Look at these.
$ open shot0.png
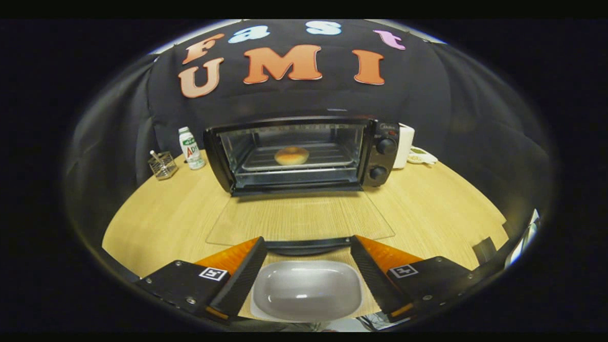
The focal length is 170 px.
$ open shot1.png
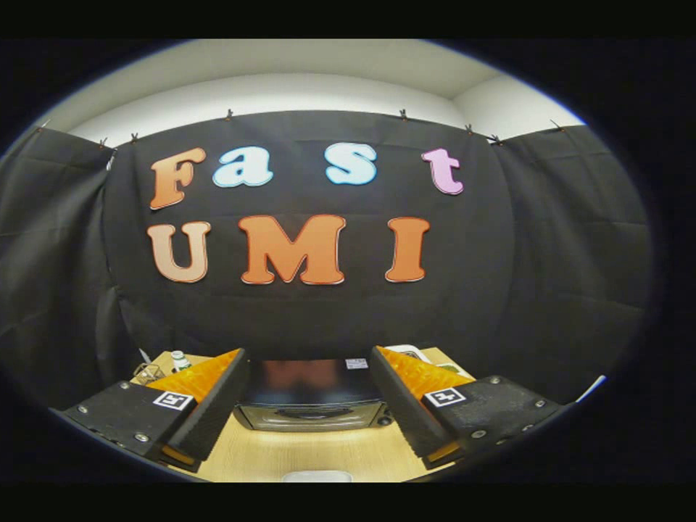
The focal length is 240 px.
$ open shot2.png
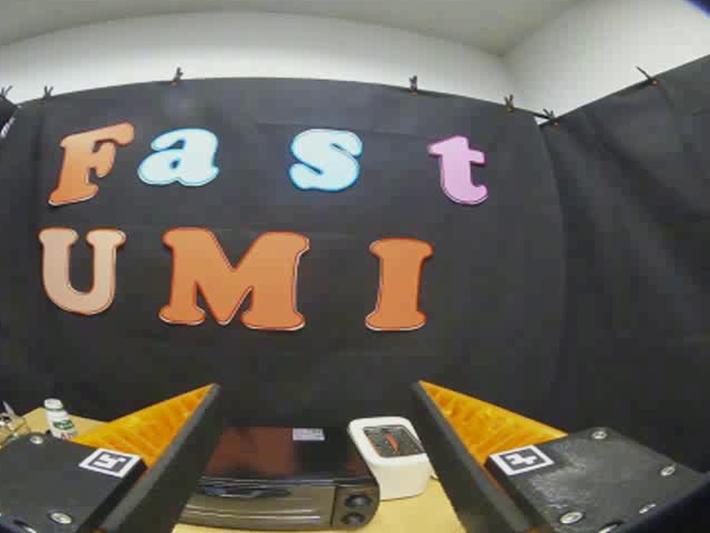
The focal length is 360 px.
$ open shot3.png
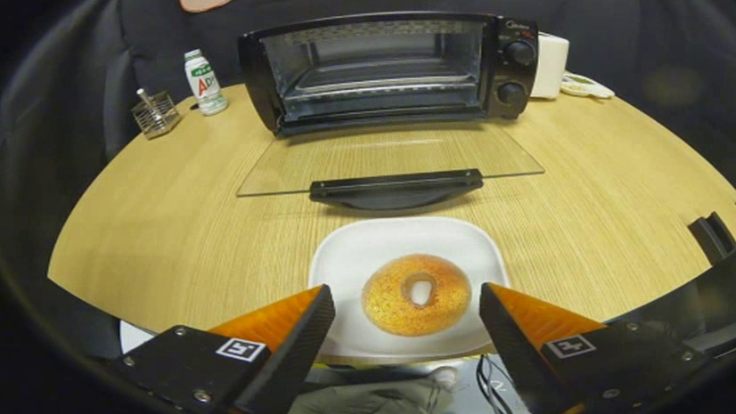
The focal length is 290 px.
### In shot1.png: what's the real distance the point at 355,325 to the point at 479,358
about 77.6 cm

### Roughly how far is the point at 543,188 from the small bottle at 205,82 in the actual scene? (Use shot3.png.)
about 69.1 cm

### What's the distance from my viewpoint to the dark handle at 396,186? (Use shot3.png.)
about 25.2 cm

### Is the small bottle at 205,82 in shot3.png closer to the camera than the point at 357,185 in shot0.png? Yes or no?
no

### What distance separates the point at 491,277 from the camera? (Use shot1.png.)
about 96.3 cm

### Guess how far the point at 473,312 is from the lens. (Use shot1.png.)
about 98.7 cm

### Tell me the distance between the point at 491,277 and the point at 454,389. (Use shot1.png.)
about 108.7 cm

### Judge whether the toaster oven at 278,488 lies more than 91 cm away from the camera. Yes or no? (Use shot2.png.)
no

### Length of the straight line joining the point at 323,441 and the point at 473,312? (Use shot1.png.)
about 90.1 cm

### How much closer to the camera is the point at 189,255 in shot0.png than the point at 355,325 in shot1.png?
70.7 cm

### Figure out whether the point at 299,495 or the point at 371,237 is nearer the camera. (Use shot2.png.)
the point at 299,495

